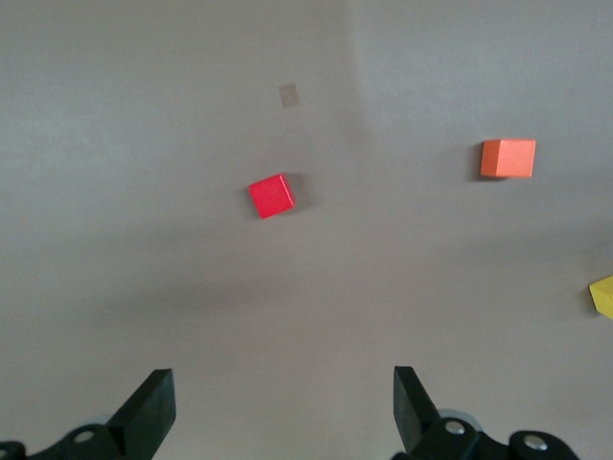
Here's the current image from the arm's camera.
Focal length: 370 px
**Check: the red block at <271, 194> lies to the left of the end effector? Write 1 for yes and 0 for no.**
1

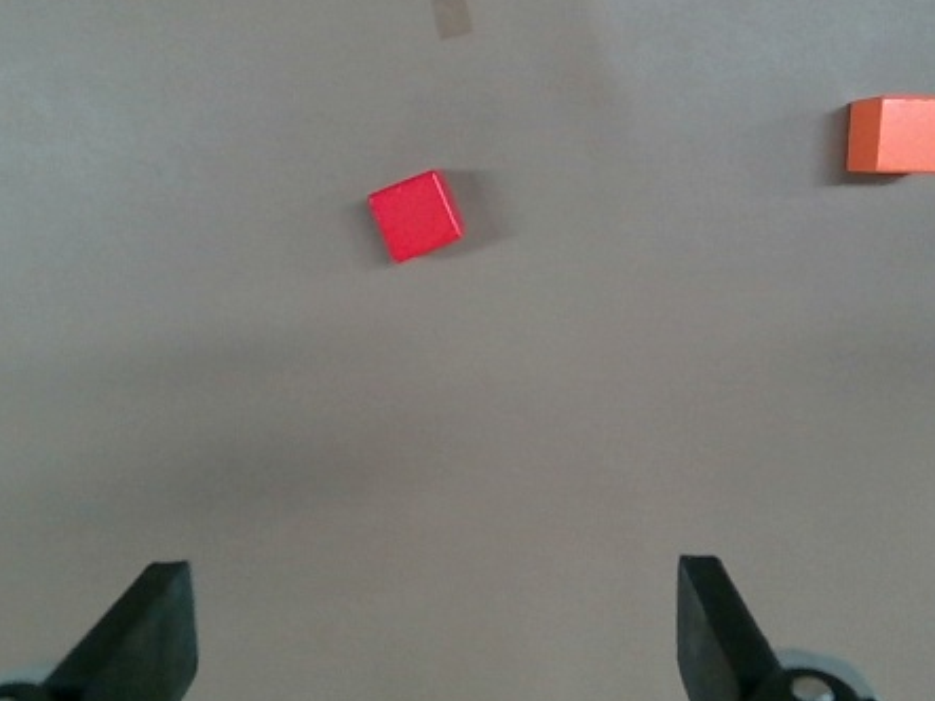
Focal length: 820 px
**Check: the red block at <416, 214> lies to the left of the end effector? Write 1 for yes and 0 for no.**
1

